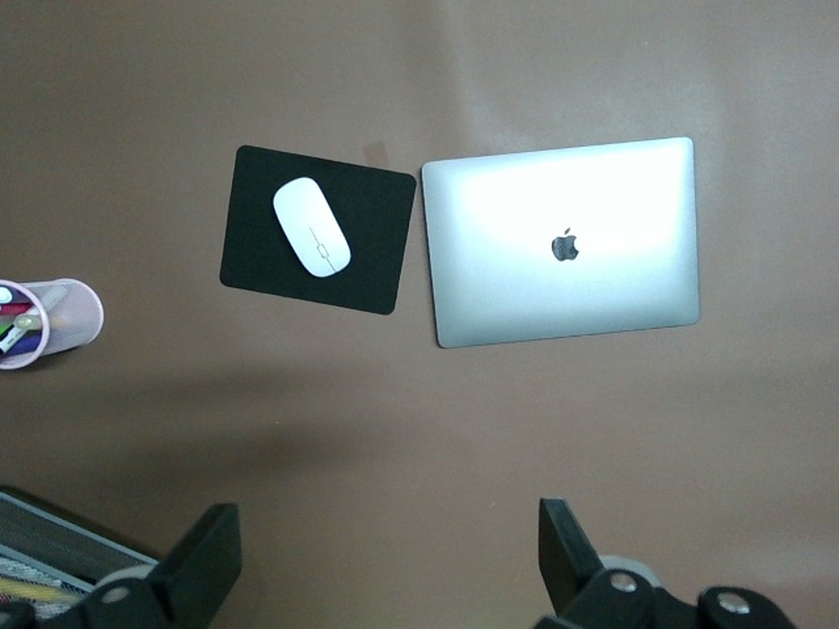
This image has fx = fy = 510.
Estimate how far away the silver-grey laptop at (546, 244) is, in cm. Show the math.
True size ≈ 30.2 cm
Edge pixels: (430, 255), (695, 230)
Size in the image = √((695 - 430)² + (255 - 230)²) = 266 px
Distance from the camera = focal length · true size / size in the image = 510 · 30.2 / 266 = 57.9 cm
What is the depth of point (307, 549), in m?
0.632
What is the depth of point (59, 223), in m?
0.586
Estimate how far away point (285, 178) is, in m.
0.575
